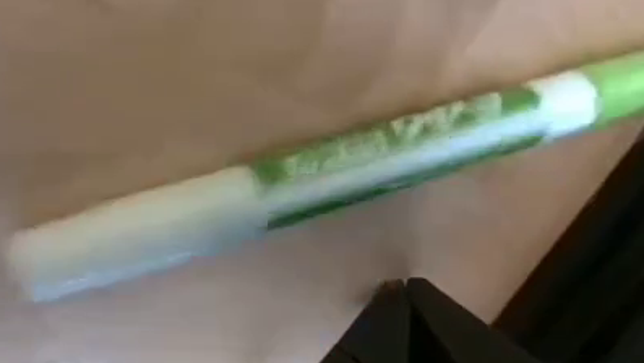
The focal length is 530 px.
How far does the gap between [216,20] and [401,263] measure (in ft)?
0.197

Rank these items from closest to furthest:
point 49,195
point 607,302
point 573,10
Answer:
1. point 49,195
2. point 573,10
3. point 607,302

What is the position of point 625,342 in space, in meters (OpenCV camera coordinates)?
(0.078, 0.041, 0.127)

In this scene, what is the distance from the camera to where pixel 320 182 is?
79mm

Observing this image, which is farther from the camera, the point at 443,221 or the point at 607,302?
the point at 607,302

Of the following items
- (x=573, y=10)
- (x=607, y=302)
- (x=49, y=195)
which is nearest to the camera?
(x=49, y=195)

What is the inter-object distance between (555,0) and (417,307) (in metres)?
0.056

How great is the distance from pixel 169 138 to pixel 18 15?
0.021 meters

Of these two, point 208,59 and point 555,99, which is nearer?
point 208,59

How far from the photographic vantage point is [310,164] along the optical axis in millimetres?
78

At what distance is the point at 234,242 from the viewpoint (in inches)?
3.11

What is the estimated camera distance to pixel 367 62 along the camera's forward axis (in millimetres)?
75

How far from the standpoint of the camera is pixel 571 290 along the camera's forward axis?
0.128 m

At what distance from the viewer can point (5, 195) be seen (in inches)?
2.47

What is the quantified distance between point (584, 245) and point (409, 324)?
2.48 inches

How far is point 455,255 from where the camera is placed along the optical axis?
0.110 meters

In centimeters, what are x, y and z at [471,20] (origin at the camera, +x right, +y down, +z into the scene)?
(2.3, -2.4, 8.0)

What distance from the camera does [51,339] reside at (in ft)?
0.249

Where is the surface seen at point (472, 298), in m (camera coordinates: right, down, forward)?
(0.036, 0.028, 0.121)

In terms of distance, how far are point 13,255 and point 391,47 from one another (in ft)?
0.187

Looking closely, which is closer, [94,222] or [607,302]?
[94,222]

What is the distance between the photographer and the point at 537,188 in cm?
11.1

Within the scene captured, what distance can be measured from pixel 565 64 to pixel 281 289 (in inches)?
2.58
